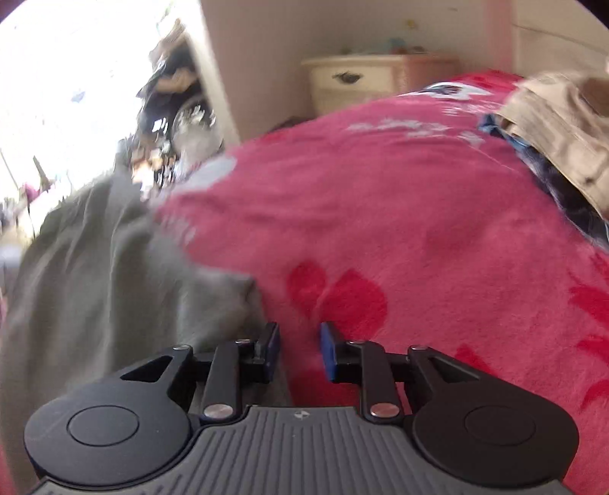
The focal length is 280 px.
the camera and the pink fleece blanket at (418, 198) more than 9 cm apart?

Yes

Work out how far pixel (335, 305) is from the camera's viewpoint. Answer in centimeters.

Close to 15.3 cm.

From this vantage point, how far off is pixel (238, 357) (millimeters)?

It's about 81 mm away.

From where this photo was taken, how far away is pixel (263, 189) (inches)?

10.1 in.

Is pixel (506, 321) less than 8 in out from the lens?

Yes

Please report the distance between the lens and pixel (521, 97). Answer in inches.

7.4 in or so.

